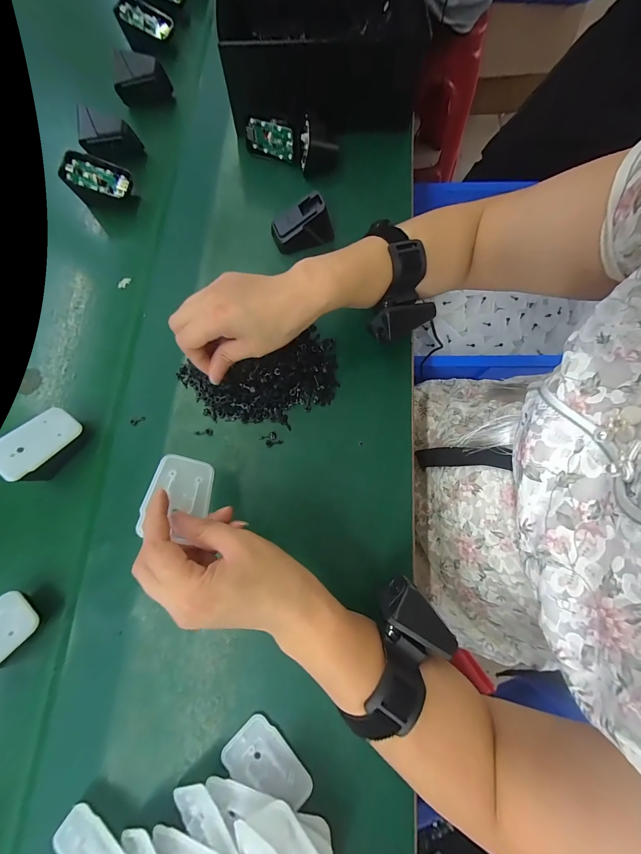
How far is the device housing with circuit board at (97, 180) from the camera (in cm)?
37.4
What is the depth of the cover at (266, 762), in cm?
24.3
